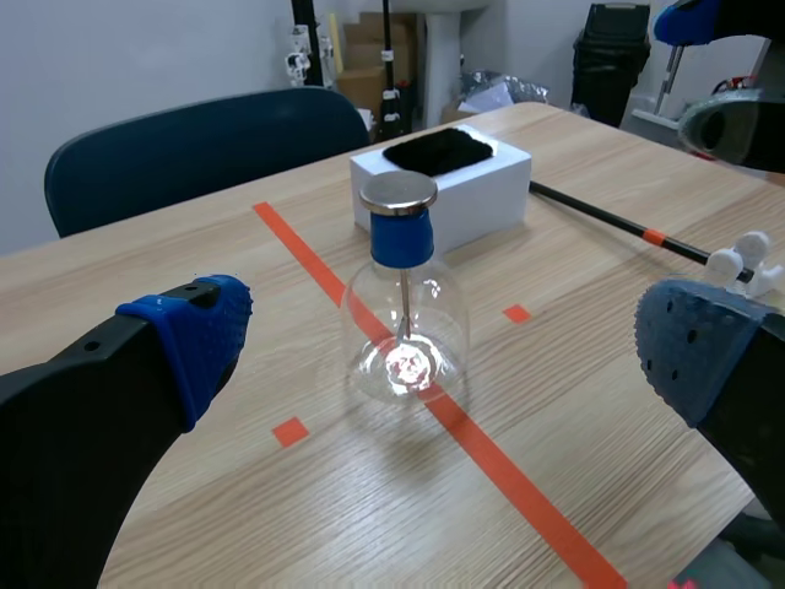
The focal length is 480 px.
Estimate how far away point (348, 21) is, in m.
2.320
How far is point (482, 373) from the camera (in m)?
0.375
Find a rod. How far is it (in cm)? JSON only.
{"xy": [685, 250], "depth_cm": 44.2}
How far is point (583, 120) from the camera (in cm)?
76.9
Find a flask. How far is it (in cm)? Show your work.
Pixel: (405, 318)
Edges: (404, 171), (404, 403)
Apparent size = 403 - 171 = 232 px
Actual size ≈ 15.9 cm
Distance = focal length * actual size / apparent size = 480 * 15.9 / 232 = 32.9 cm
